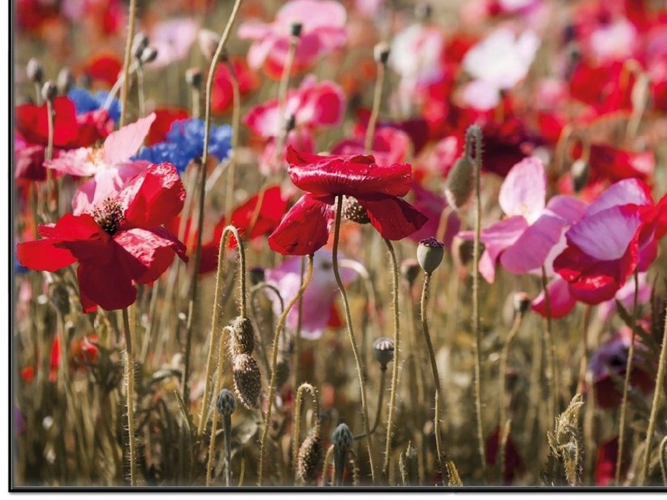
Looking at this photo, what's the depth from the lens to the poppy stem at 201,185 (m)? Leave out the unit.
0.545
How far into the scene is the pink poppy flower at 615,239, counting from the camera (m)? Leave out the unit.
0.505
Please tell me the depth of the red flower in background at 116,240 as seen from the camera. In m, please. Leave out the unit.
0.479
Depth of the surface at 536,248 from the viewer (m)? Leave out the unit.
0.538
